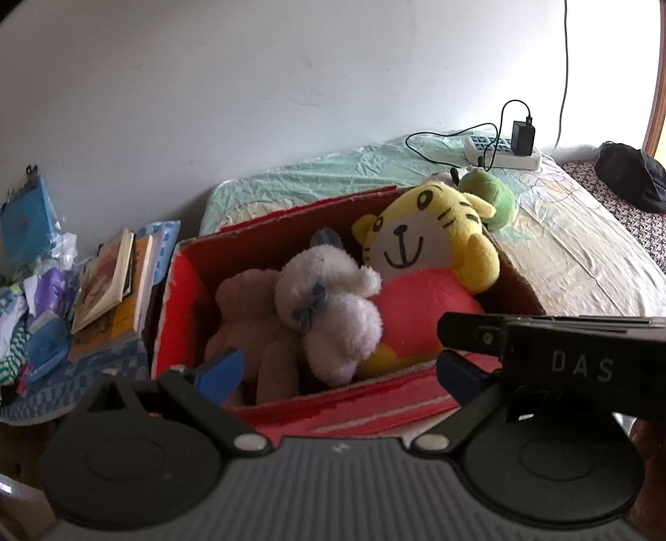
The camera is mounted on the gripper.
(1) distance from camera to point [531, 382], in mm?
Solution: 75
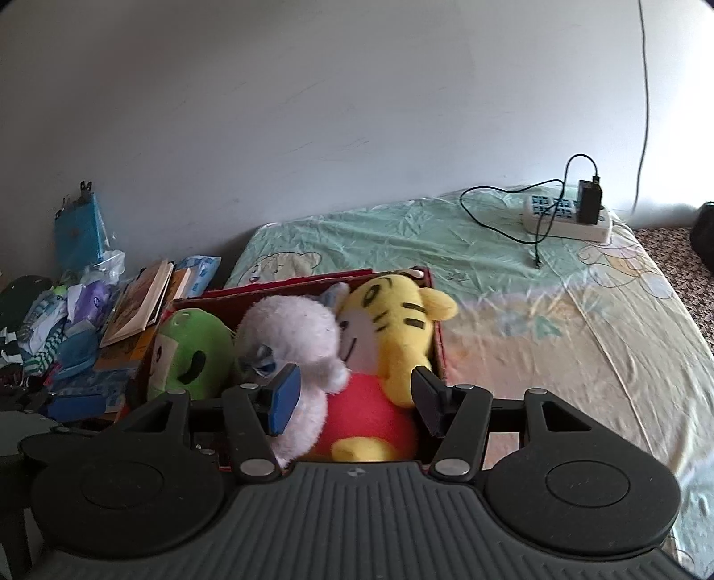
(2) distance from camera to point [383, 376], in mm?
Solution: 228
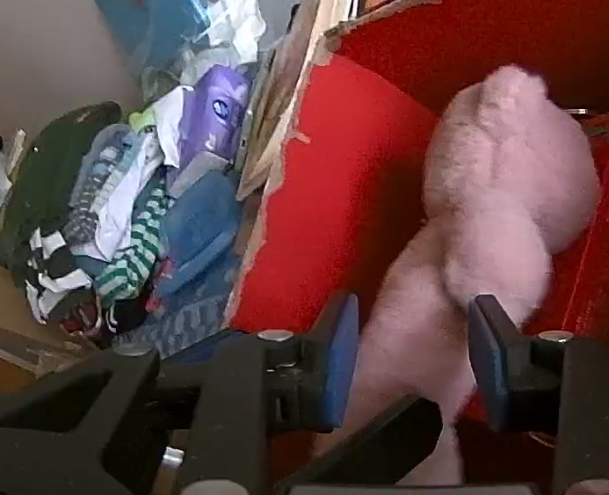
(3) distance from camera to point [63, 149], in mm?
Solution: 777
